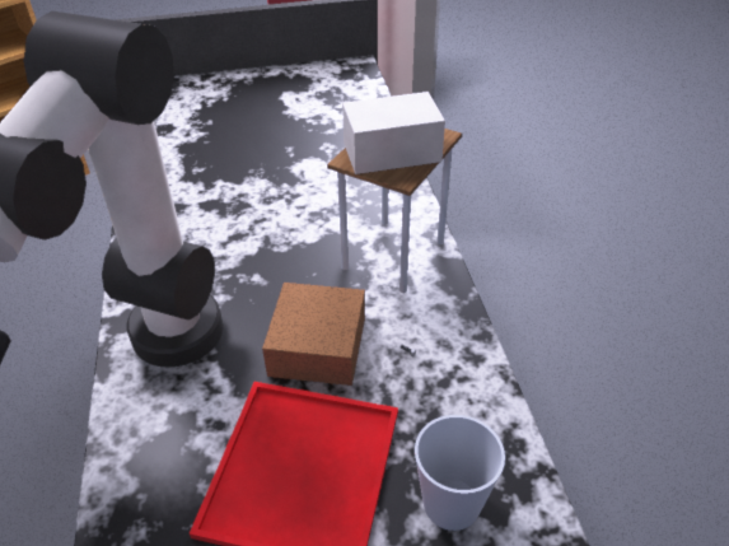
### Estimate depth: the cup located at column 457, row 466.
around 75.4 cm

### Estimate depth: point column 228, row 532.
around 72.4 cm

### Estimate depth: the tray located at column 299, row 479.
around 77.0 cm

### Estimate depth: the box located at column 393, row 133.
around 84.5 cm

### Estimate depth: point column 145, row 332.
around 89.1 cm

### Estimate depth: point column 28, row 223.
around 61.8 cm

